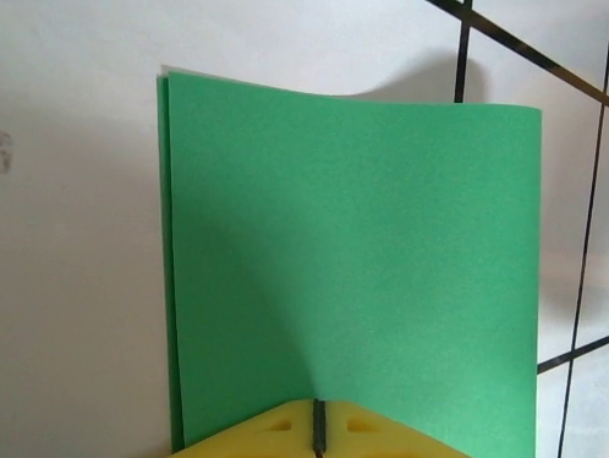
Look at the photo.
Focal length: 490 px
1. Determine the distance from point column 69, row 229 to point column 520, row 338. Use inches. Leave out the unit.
3.9
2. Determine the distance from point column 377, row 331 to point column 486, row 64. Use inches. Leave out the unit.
3.0
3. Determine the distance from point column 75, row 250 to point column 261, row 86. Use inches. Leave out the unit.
1.5
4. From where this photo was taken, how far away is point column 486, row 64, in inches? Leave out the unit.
4.9
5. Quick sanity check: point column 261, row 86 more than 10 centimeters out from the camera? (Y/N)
N
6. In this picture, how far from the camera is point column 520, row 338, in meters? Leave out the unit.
0.113
